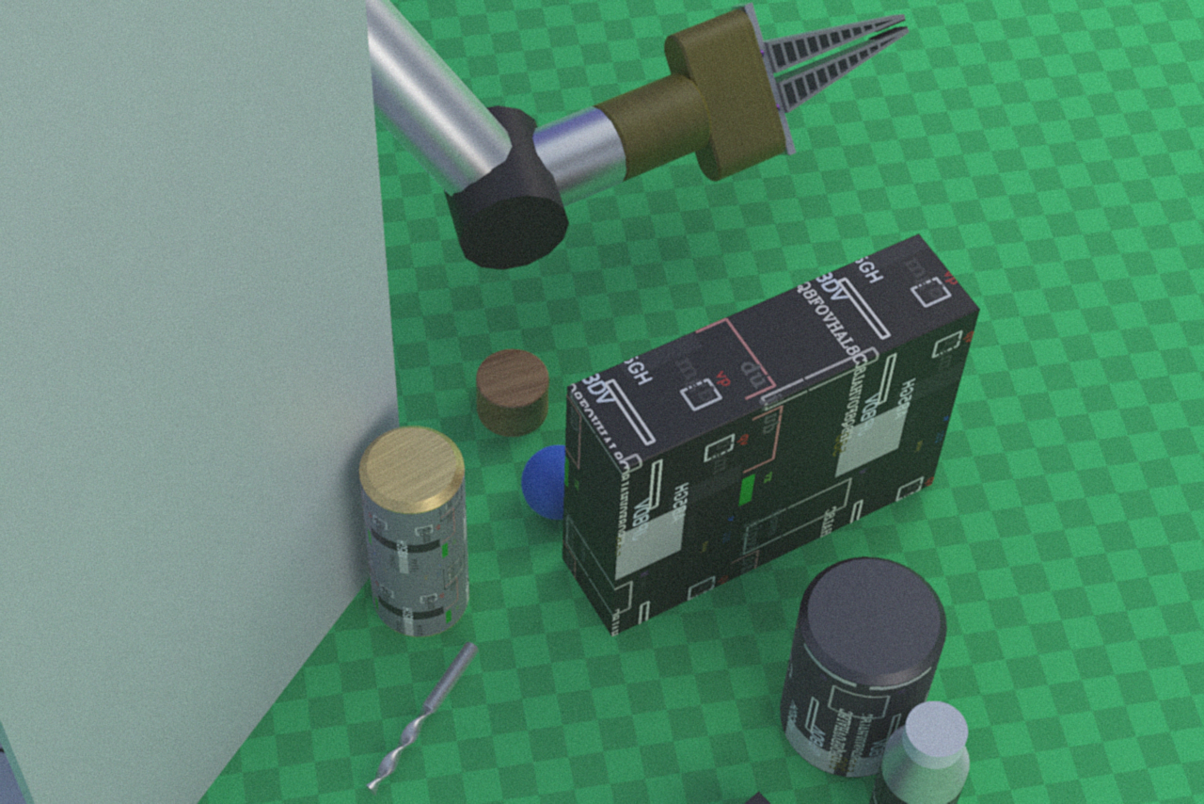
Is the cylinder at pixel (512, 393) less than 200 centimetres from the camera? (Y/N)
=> Y
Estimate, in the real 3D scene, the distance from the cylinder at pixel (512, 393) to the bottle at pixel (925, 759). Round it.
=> Approximately 34 centimetres
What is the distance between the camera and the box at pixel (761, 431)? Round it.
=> Approximately 113 centimetres
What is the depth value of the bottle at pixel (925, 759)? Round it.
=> Approximately 108 centimetres
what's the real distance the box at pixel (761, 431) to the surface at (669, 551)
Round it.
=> Approximately 9 centimetres
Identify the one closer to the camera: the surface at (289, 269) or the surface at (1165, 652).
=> The surface at (289, 269)
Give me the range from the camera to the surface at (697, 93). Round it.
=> Approximately 130 centimetres
